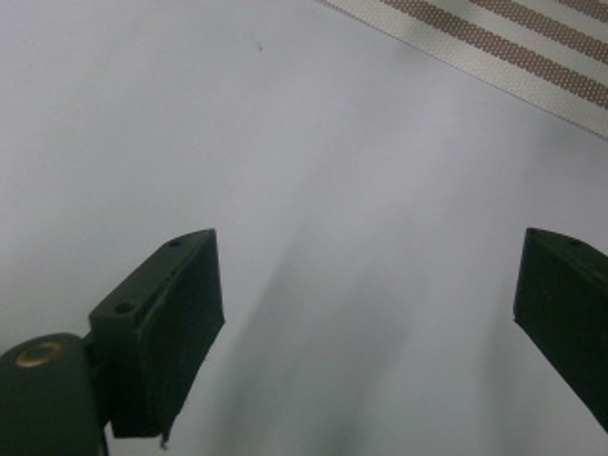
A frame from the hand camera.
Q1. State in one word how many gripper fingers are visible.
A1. Two

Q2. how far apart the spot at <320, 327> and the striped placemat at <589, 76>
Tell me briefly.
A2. Somewhere around 6 inches.

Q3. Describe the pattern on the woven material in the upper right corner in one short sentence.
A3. It has alternating brown and cream stripes.

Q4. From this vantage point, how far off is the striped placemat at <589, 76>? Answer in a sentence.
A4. It's about 7 inches away.

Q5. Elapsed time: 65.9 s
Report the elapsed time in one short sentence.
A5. The elapsed time is 65.9 s.

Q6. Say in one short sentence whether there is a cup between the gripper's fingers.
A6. No, there is no cup between the gripper's fingers.

